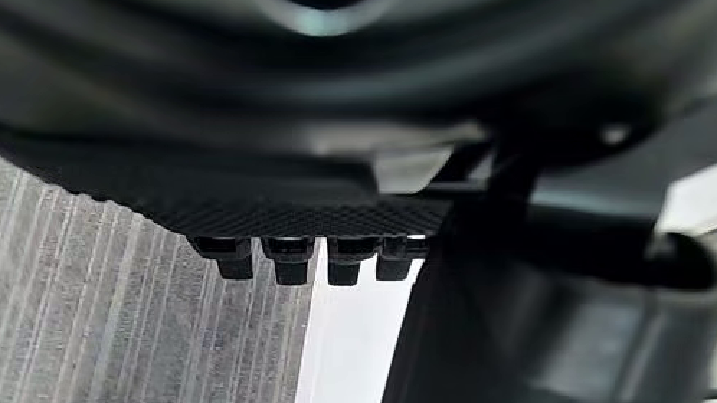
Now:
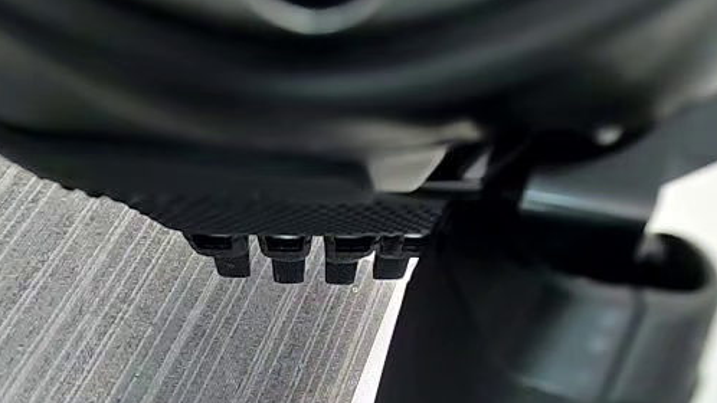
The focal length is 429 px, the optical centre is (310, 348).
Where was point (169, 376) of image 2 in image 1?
[118, 330]
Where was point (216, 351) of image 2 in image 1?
[160, 295]
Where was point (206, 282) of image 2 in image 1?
[130, 226]
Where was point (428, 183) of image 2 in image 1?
on the gripper
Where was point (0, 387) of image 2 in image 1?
out of view
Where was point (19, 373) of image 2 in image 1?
out of view
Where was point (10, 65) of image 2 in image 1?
on the gripper
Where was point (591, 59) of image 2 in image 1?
on the gripper
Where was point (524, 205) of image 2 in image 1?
on the gripper
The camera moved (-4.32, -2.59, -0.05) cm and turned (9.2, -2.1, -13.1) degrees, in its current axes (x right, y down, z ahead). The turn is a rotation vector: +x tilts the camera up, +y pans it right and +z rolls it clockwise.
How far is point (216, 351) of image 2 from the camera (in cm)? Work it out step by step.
Same point in image 1: (160, 295)
Lens distortion: small
Corrected for the turn = (160, 295) rotated by (-9.2, 2.1, 13.1) degrees = (187, 334)
Parallax in x = 187 - 216 = -29 px
Pixels from centre = 187 - 310 = -123 px
Depth = (focal length · move right - pixels from centre · move ahead) / parallax = (429 · (-4.32) - (-123) · (-0.05)) / (-29) = (-1853.28 - 6.15) / (-29) = -1859.43 / (-29) = 64.1 cm
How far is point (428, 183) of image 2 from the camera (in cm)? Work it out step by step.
Same point in image 1: it moves with the camera, so can't triangulate
Estimated depth ≈ 6.1 cm
